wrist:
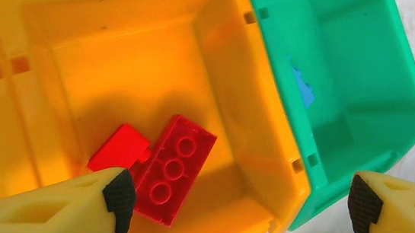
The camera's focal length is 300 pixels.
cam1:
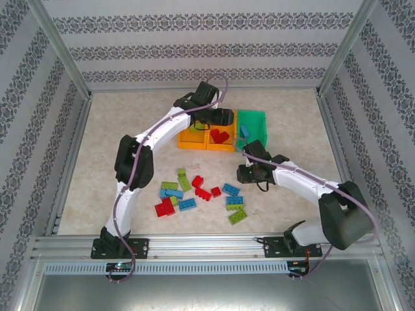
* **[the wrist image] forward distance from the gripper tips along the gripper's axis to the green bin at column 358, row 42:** 16.9 centimeters.
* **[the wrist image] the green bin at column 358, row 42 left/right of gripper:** Right.
